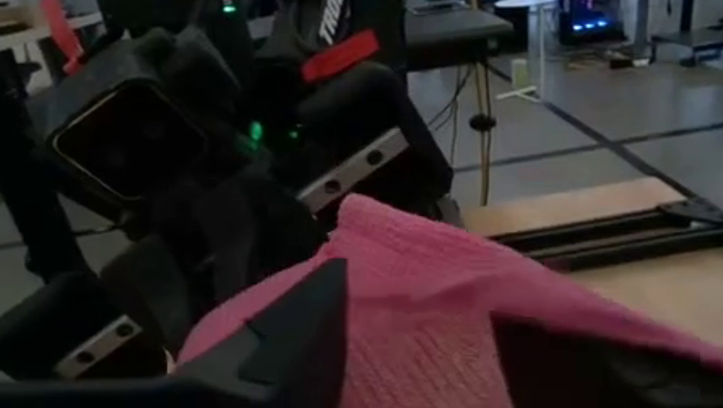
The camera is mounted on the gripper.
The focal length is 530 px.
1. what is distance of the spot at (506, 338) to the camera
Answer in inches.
That's 3.7 in.
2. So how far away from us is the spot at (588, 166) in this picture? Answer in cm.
Somewhere near 266.8 cm.
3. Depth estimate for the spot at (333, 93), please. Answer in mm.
Its depth is about 195 mm.
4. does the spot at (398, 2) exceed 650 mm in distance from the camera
no
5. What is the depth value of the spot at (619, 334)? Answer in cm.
Roughly 6.9 cm.
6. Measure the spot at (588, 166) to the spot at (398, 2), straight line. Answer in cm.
I get 246.6 cm.
